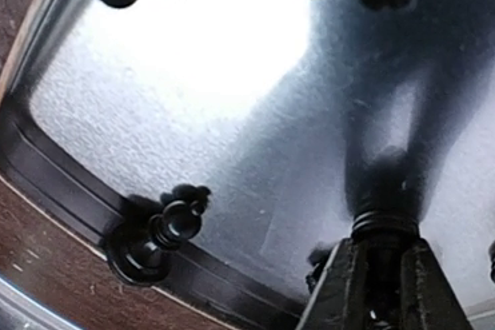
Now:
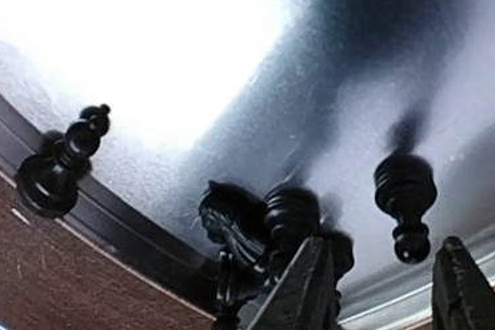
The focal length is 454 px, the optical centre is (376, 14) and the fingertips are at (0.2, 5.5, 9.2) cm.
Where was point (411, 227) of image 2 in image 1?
out of view
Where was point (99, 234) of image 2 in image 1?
[189, 294]
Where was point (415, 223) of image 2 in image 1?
out of view
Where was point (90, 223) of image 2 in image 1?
[180, 284]
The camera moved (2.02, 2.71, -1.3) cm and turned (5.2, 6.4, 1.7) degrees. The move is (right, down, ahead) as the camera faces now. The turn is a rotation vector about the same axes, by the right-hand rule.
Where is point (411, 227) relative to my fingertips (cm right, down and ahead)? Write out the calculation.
Same point in image 1: out of view, so can't triangulate
Depth: about 9.7 cm
Right of the camera: about 0.8 cm
Down from the camera: about 4.9 cm
From the fingertips = (right, down, depth) - fingertips = (0.8, 4.9, 9.7) - (0.2, 5.5, 9.2) = (0.6, -0.6, 0.5) cm
Between the fingers? maybe
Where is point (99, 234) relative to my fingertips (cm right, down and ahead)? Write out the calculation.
Same point in image 1: (189, 294)
Lens distortion: too large to triangulate
Depth: about 10.7 cm
Right of the camera: about -8.3 cm
Down from the camera: about 6.6 cm
From the fingertips = (right, down, depth) - fingertips = (-8.3, 6.6, 10.7) - (0.2, 5.5, 9.2) = (-8.5, 1.1, 1.5) cm
Between the fingers? no
